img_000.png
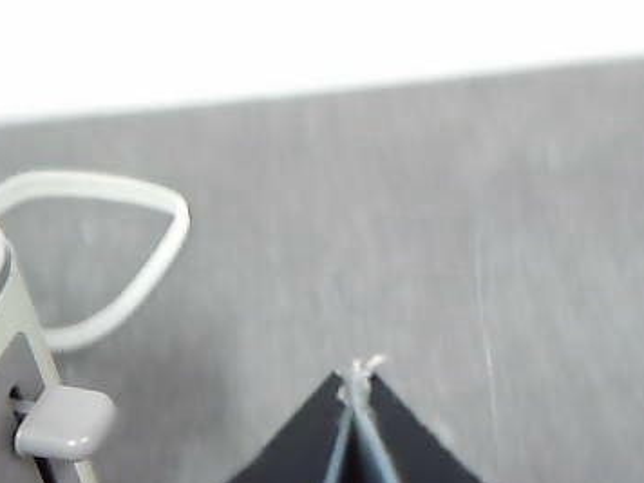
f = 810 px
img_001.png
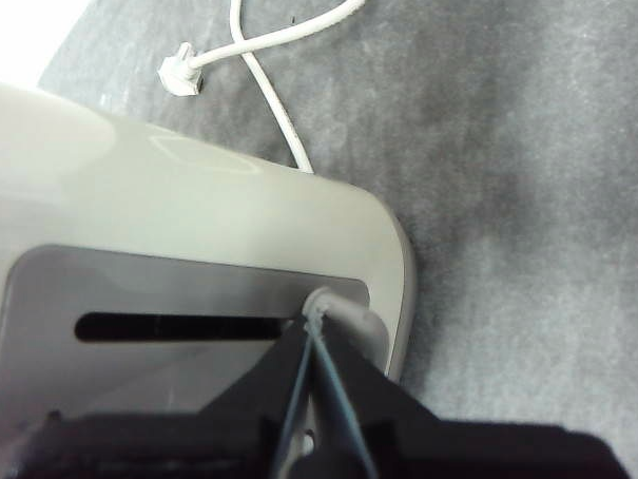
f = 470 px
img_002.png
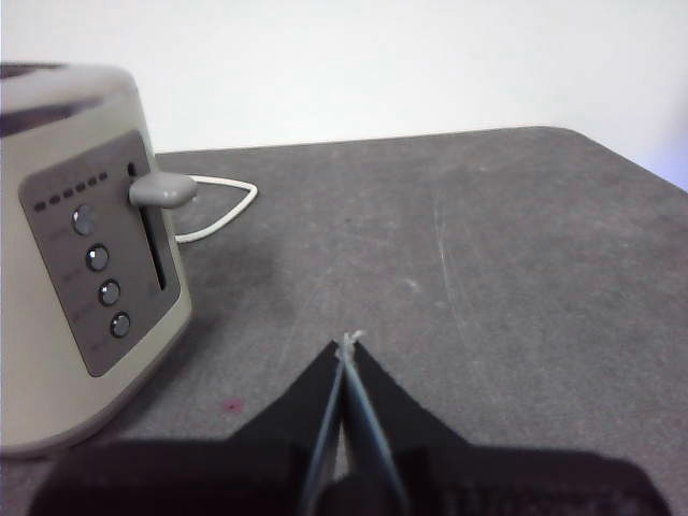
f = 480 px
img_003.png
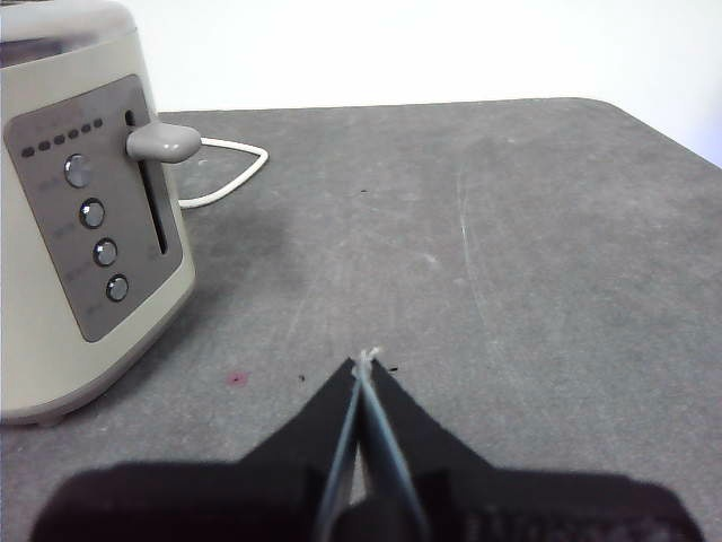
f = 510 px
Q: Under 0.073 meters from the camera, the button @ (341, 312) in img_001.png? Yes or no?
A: no
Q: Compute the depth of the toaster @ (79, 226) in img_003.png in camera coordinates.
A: The depth is 0.225 meters.
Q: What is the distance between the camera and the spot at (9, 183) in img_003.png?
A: The camera is 0.192 meters from the spot at (9, 183) in img_003.png.
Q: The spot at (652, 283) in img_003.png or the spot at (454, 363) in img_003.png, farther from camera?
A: It's the spot at (652, 283) in img_003.png.
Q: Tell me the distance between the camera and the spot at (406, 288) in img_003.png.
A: Somewhere near 0.354 meters.
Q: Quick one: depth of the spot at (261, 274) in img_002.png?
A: I'd say 0.415 meters.
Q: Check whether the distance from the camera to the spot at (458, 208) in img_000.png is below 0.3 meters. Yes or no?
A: no
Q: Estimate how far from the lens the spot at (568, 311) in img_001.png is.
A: The depth is 0.157 meters.
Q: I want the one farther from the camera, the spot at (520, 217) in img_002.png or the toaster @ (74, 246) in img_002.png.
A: The spot at (520, 217) in img_002.png.
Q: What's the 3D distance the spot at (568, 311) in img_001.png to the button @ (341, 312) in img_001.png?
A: 0.077 meters or so.
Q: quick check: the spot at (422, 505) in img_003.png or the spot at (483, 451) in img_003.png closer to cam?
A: Looks like the spot at (422, 505) in img_003.png.
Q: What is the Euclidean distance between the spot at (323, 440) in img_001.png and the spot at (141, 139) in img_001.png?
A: It comes to 0.087 meters.
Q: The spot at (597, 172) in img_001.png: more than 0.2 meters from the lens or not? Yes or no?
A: no
